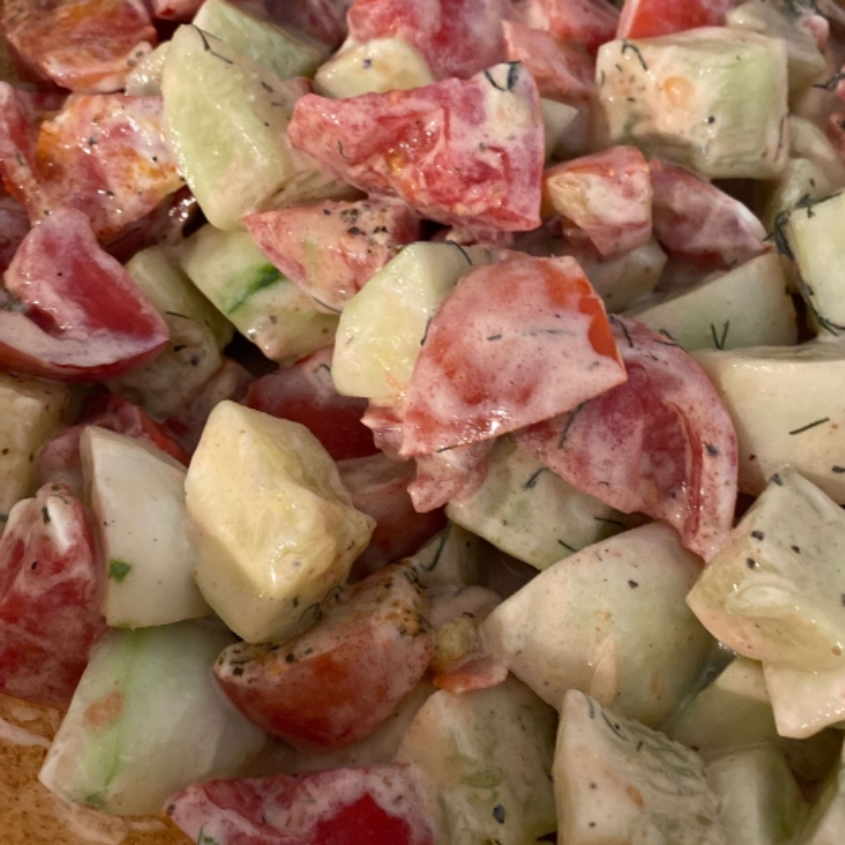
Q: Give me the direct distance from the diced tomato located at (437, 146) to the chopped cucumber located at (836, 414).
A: 0.060 meters
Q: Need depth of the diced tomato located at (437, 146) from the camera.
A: 0.198 meters
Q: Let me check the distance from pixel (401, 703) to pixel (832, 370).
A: 0.067 meters
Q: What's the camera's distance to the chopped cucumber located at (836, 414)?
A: 0.189 meters
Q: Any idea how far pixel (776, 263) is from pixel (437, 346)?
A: 0.053 meters
